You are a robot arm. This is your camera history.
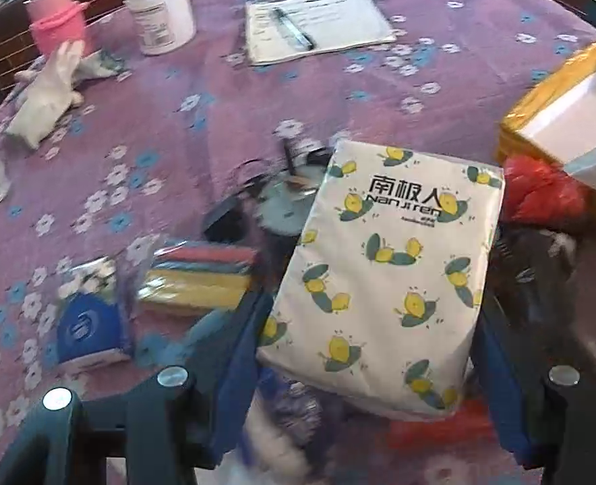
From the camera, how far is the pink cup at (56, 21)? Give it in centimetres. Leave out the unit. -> 44.1
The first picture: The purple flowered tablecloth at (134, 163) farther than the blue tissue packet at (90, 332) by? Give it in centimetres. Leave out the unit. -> 13.4
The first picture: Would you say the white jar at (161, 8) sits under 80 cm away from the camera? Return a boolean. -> True
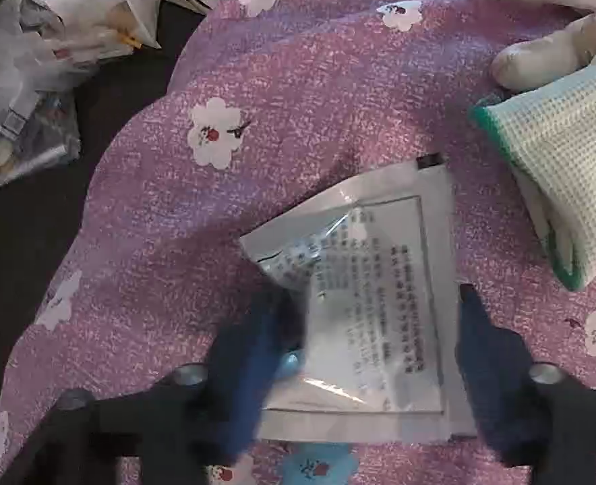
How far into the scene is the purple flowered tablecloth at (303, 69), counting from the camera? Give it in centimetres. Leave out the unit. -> 13.8
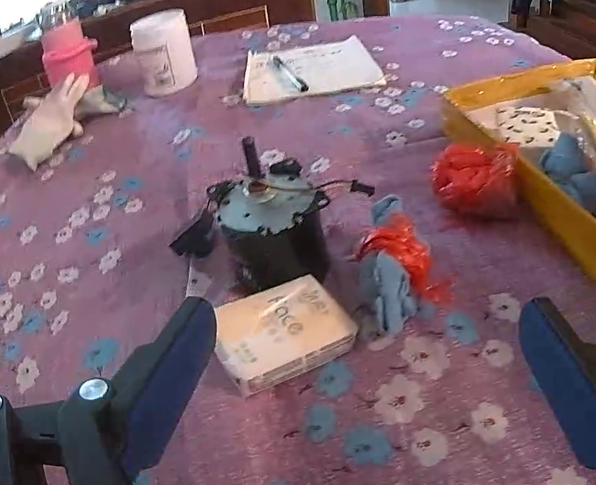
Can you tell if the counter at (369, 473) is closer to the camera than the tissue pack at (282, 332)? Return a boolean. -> True
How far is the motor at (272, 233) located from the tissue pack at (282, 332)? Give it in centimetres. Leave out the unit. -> 5.1
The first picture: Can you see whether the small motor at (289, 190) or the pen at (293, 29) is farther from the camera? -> pen
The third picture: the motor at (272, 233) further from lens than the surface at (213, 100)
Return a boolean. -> False
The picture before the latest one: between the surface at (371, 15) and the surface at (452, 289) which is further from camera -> surface at (371, 15)
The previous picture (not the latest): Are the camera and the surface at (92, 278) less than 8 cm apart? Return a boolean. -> False
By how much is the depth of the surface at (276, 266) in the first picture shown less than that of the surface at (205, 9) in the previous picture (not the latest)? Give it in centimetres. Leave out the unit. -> 33.3
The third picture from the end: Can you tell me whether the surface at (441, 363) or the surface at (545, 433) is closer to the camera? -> surface at (545, 433)
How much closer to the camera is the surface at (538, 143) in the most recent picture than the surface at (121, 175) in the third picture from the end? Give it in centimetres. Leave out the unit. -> 9.6
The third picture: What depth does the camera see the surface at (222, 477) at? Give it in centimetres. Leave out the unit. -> 17.0
